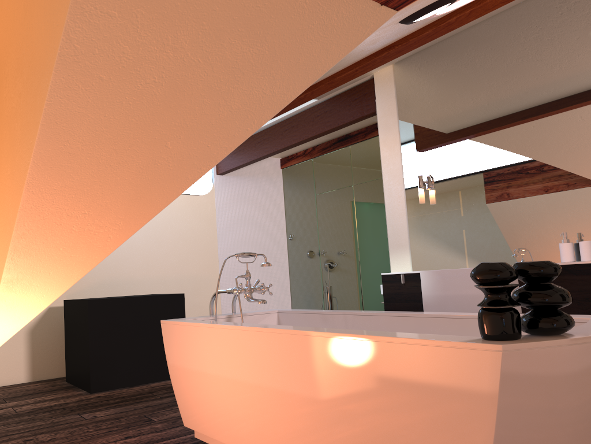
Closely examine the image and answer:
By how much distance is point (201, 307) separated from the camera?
20.0 ft

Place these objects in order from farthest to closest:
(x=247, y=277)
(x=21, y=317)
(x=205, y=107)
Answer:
1. (x=247, y=277)
2. (x=21, y=317)
3. (x=205, y=107)

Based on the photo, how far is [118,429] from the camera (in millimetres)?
3107

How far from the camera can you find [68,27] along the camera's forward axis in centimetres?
111

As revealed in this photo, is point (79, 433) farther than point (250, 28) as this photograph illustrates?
Yes

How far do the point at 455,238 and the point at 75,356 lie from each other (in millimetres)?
3397

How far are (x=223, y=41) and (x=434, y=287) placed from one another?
236 cm

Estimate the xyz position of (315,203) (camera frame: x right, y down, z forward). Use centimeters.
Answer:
(25, -50, 650)

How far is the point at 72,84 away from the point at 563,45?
2.94 metres

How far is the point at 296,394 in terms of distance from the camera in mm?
1933

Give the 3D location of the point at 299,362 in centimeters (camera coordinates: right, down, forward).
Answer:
(1, 45, 190)

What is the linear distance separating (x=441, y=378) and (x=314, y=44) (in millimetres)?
978

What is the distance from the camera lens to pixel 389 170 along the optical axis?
4141 millimetres

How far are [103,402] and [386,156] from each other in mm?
2929

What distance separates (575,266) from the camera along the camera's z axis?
8.64 ft

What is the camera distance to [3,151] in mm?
1736

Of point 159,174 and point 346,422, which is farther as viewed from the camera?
point 346,422

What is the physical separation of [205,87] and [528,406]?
1181 millimetres

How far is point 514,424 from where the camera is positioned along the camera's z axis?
1.30 meters

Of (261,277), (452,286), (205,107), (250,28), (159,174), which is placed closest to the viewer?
(250,28)

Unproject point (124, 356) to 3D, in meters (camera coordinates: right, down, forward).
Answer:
(-1.47, 0.98, 4.40)

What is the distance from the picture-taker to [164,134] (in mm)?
1468

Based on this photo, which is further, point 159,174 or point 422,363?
point 159,174
